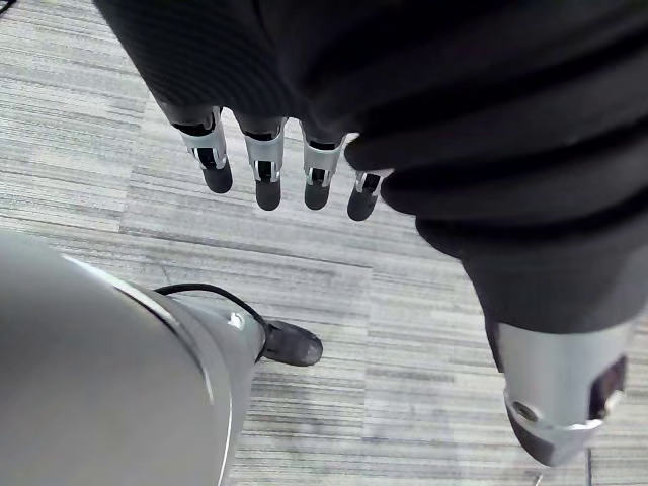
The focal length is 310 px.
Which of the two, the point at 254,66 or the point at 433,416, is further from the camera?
the point at 433,416

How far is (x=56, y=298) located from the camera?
0.090 metres

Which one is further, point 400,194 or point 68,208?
point 68,208

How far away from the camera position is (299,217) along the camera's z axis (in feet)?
1.967

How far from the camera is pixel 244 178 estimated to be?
59.2 cm

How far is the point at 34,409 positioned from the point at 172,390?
5.9 centimetres

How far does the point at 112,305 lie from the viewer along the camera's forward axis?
111 millimetres

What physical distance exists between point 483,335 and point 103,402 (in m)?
0.660

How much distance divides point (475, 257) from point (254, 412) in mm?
536

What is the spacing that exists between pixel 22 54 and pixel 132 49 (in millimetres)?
789

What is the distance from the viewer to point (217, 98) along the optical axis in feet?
0.284

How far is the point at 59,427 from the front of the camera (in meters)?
0.077

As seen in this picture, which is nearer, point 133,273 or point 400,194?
point 400,194

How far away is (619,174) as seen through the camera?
0.216 ft

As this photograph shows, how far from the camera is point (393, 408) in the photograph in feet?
1.847

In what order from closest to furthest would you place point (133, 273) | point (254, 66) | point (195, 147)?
point (254, 66) → point (195, 147) → point (133, 273)

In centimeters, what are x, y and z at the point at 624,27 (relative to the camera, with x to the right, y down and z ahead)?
(4.8, -3.7, 4.9)

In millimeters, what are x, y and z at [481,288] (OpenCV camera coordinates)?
(52, 13, 107)

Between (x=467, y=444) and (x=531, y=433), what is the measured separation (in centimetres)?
52.9

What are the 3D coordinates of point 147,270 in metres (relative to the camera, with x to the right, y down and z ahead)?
(-0.318, 0.033, 0.523)

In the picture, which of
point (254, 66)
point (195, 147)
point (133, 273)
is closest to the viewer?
point (254, 66)

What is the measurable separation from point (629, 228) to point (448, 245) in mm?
41

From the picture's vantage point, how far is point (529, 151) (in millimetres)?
73
